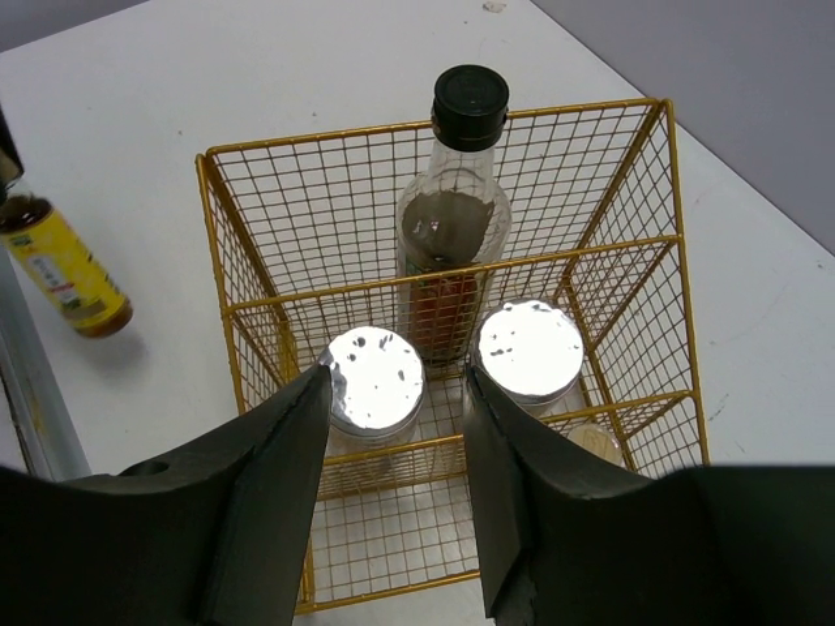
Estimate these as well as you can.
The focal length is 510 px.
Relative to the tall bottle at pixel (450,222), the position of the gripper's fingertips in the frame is lower.
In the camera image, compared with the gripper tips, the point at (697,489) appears lower.
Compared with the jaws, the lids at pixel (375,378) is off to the left.
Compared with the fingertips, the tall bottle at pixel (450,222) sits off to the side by 2 centimeters right.
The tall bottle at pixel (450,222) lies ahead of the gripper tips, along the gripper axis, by 12 centimeters.
